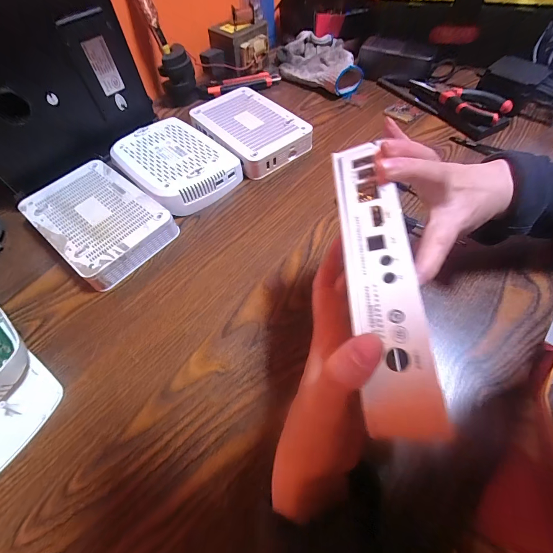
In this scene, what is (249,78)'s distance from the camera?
0.523m

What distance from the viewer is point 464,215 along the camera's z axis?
0.210m

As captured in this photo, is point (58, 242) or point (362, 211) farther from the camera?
point (58, 242)

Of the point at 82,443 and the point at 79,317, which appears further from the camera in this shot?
the point at 79,317

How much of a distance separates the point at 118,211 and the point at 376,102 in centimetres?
45.2

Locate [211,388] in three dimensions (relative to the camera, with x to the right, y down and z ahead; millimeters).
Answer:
(-60, 104, 267)

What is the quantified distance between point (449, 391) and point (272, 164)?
1.135 feet

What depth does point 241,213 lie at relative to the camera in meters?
0.384

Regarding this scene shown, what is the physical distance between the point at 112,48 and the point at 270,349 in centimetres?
42.9

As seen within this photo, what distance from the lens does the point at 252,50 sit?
1.661 ft

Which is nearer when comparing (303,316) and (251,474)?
(251,474)

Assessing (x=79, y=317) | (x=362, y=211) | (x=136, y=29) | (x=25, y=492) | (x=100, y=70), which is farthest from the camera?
(x=136, y=29)

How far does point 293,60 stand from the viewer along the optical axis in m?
0.554

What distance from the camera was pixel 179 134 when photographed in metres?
0.425

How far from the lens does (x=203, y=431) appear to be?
24.9 centimetres

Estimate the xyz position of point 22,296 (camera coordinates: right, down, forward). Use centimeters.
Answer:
(-29.1, 2.3, 32.8)

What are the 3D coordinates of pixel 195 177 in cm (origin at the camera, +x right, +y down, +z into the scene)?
(-10.4, -12.6, 36.7)

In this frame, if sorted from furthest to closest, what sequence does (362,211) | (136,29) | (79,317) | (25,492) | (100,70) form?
1. (136,29)
2. (100,70)
3. (79,317)
4. (25,492)
5. (362,211)

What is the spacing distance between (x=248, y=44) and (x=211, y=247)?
1.299ft

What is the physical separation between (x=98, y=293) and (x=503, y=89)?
0.634 meters

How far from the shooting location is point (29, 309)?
0.317 metres

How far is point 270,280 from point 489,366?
0.229 meters

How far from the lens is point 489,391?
0.846 feet
